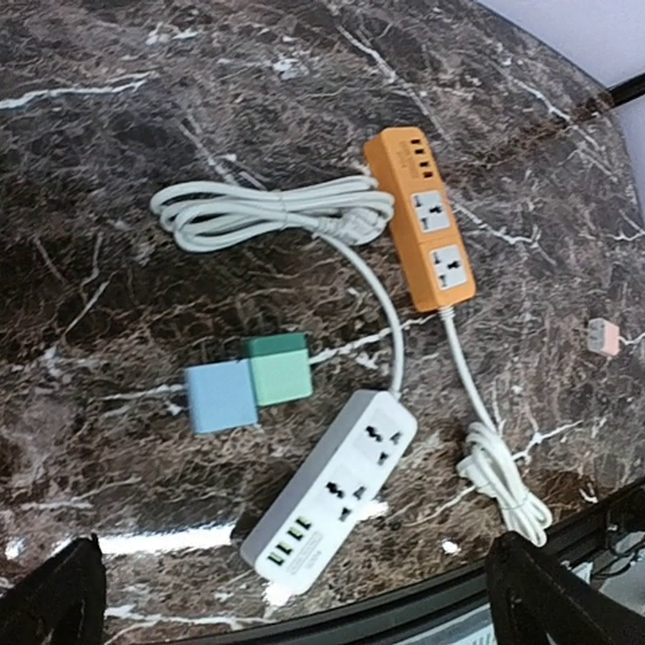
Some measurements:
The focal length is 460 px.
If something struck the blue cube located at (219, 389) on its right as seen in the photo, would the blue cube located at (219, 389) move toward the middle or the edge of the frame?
the edge
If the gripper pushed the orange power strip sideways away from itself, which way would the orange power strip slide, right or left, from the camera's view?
right
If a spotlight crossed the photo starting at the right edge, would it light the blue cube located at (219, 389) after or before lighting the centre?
after
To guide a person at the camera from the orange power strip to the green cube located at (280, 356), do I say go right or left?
left
